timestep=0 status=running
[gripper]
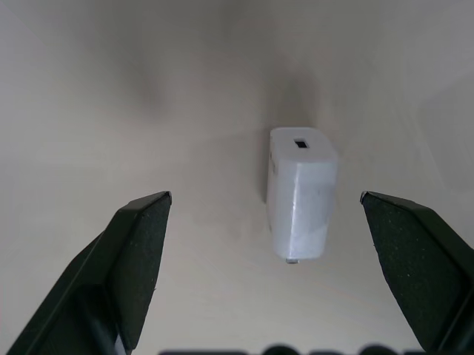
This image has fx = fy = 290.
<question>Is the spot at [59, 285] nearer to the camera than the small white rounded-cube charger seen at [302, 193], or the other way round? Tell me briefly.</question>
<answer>The spot at [59, 285] is nearer.</answer>
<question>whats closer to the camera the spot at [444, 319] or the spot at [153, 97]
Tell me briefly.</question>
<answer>the spot at [444, 319]</answer>
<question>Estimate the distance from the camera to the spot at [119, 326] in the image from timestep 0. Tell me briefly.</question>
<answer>Its depth is about 65 millimetres.</answer>
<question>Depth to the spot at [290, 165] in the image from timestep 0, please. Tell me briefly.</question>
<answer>Depth: 108 millimetres.</answer>
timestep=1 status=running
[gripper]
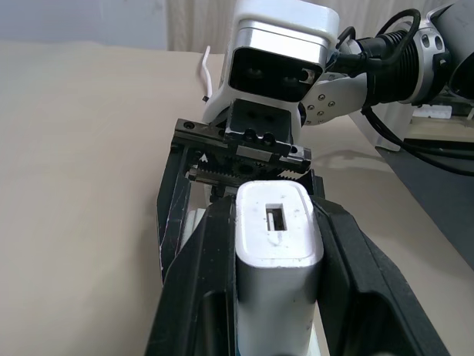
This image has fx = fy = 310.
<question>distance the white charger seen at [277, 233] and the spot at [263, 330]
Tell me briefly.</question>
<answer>roughly 28 millimetres</answer>
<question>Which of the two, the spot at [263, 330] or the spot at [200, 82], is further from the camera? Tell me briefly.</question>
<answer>Looks like the spot at [200, 82].</answer>
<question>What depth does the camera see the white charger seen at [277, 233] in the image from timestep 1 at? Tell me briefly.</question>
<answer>Roughly 78 millimetres.</answer>
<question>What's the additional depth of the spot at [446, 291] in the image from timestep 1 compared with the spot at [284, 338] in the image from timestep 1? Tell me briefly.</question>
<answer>Around 100 millimetres deeper.</answer>
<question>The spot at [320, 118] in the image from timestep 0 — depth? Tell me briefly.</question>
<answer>It's roughly 131 millimetres from the lens.</answer>
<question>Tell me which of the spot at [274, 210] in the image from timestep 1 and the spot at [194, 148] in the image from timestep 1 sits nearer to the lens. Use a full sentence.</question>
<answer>I'd say the spot at [274, 210] in the image from timestep 1.</answer>
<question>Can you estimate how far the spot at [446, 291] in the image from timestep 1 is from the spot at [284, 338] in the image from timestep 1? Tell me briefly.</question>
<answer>Best guess: 156 millimetres.</answer>
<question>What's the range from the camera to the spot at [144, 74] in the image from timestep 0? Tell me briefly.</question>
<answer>119 millimetres from the camera.</answer>
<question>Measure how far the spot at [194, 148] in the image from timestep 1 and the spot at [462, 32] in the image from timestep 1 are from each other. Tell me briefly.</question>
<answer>Somewhere around 234 millimetres.</answer>
